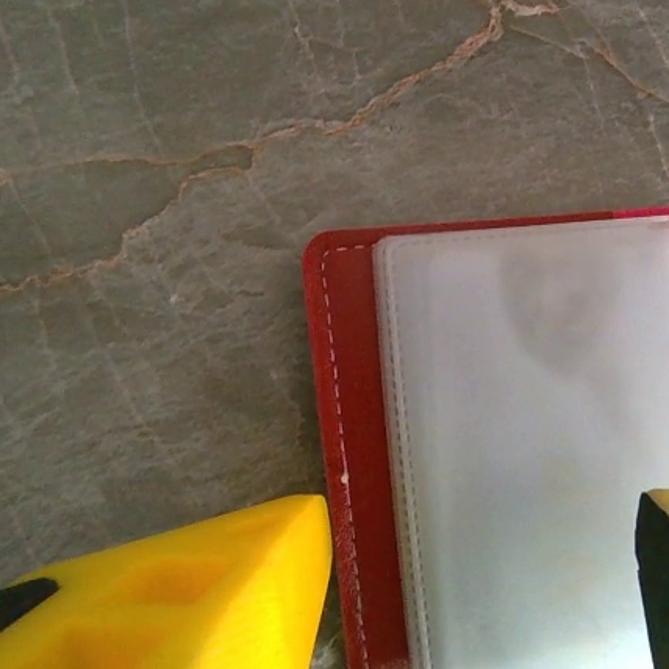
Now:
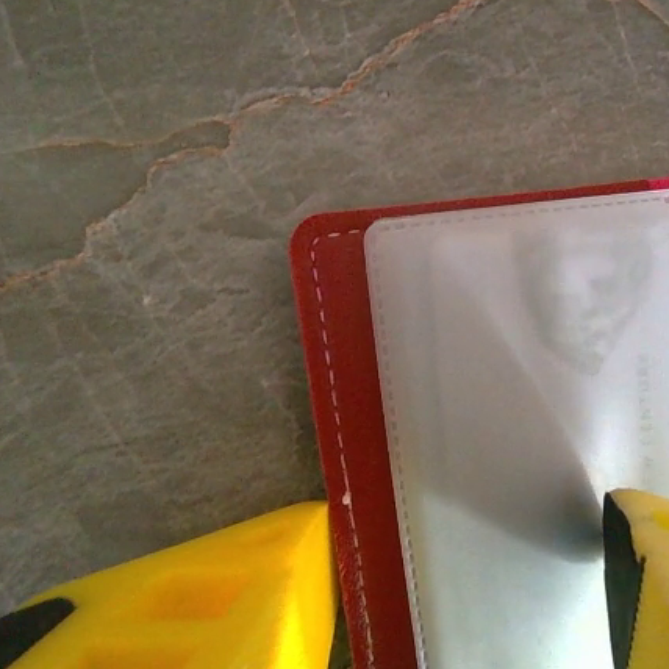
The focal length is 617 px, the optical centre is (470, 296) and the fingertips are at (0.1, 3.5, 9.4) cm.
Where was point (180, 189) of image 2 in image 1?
[207, 203]
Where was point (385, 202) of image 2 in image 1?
[387, 221]
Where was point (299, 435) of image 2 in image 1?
[302, 422]
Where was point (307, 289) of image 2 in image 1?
[316, 295]
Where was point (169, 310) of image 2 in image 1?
[192, 308]
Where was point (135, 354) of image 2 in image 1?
[160, 345]
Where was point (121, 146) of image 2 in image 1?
[157, 163]
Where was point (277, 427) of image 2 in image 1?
[283, 415]
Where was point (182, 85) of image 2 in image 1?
[213, 113]
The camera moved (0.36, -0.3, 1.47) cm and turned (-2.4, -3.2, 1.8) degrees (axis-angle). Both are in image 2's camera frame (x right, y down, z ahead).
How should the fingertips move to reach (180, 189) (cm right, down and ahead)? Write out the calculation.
In image 1: (207, 203)
Lens distortion: small
With the camera's turn undone = (207, 203) rotated by (2.4, 3.2, -1.8) degrees = (242, 186)
Parallax in x = 242 − 180 = 62 px
Pixels from centre = 242 − 470 = -228 px
Depth = (focal length × move right − pixels from centre × move ahead) / parallax = (617 × 0.36 − (-228) × 1.47) / 62 = (222.12 − (-335.16)) / 62 = 557.28 / 62 = 9.0 cm
Right of the camera = (x − centre x) × depth / focal length = (180 − 470) × 9.0 / 617 = -4.2 cm
Down from the camera = (y − centre y) × depth / focal length = (189 − 296) × 9.0 / 617 = -1.6 cm
Offset = (right, down, depth) − fingertips = (-4.2, -1.6, 9.0) − (0.1, 3.5, 9.4) = (-4.3, -5.1, -0.4) cm
Would closing now pinch that exact spot? no
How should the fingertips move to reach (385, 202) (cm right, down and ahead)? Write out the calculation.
In image 1: (387, 221)
Lens distortion: small
With the camera's turn undone = (387, 221) rotated by (2.4, 3.2, -1.8) degrees = (419, 197)
Parallax in x = 419 − 385 = 34 px
Pixels from centre = 419 − 470 = -51 px
Depth = (focal length × move right − pixels from centre × move ahead) / parallax = (617 × 0.36 − (-51) × 1.47) / 34 = (222.12 − (-74.97)) / 34 = 297.09 / 34 = 8.7 cm
Right of the camera = (x − centre x) × depth / focal length = (385 − 470) × 8.7 / 617 = -1.2 cm
Down from the camera = (y − centre y) × depth / focal length = (202 − 296) × 8.7 / 617 = -1.3 cm
Offset = (right, down, depth) − fingertips = (-1.2, -1.3, 8.7) − (0.1, 3.5, 9.4) = (-1.3, -4.8, -0.7) cm
Would closing now pinch that exact spot? no
